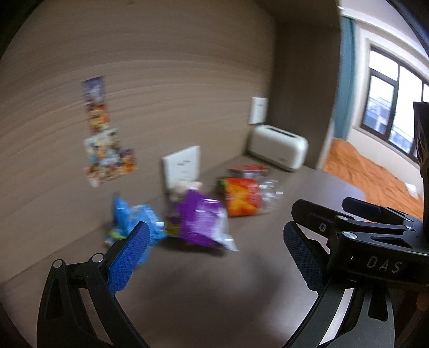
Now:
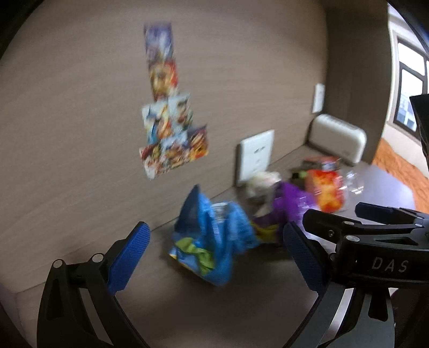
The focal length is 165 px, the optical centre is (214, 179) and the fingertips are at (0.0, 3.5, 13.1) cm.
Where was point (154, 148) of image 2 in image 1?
[94, 166]
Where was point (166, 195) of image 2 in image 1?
[107, 199]
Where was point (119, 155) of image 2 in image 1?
[72, 172]
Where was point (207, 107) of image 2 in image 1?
[133, 134]
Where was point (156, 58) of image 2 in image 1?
[92, 104]
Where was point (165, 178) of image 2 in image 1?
[104, 187]
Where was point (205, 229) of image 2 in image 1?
[122, 223]
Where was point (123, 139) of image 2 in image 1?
[72, 162]
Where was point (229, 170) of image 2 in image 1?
[158, 180]
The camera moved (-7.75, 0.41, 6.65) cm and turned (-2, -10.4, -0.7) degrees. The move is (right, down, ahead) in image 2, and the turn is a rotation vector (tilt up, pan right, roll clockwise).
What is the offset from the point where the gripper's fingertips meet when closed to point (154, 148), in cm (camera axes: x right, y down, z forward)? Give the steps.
Same point in image 1: (94, 166)
Lens distortion: too large to triangulate
Depth by eye ≈ 16.5 cm
Right of the camera ≈ -6.4 cm
Down from the camera ≈ -3.3 cm
From the fingertips = (right, down, depth) − fingertips = (-6.4, -3.3, 16.5) − (0.0, 3.5, 13.1) = (-6.4, -6.8, 3.4) cm
Between the fingers? no
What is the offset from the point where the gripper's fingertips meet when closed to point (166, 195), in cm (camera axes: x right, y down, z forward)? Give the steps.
Same point in image 1: (107, 199)
Lens distortion: too large to triangulate
Depth by eye ≈ 20.7 cm
Right of the camera ≈ -6.2 cm
Down from the camera ≈ 2.1 cm
From the fingertips = (right, down, depth) − fingertips = (-6.2, 2.1, 20.7) − (0.0, 3.5, 13.1) = (-6.2, -1.4, 7.6) cm
Between the fingers? no
